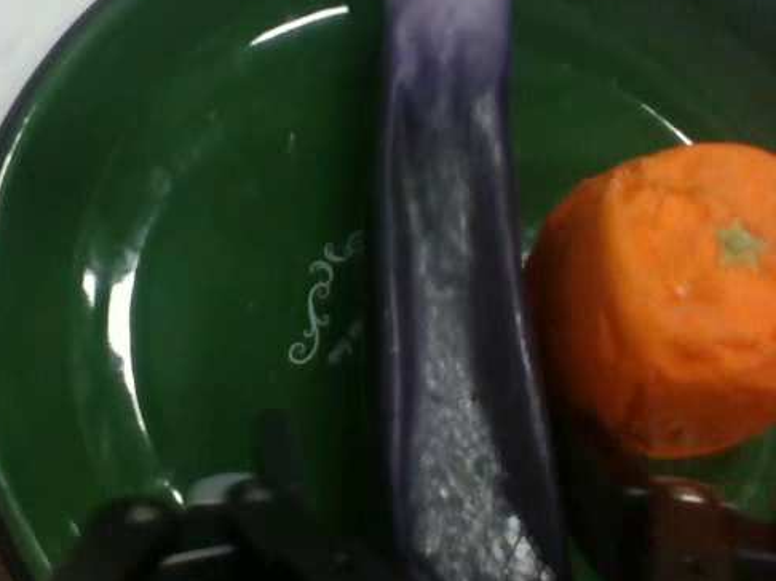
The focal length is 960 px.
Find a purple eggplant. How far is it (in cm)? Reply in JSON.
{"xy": [465, 420], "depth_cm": 19.1}
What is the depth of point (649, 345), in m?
0.18
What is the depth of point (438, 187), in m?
0.21
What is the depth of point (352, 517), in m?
0.22
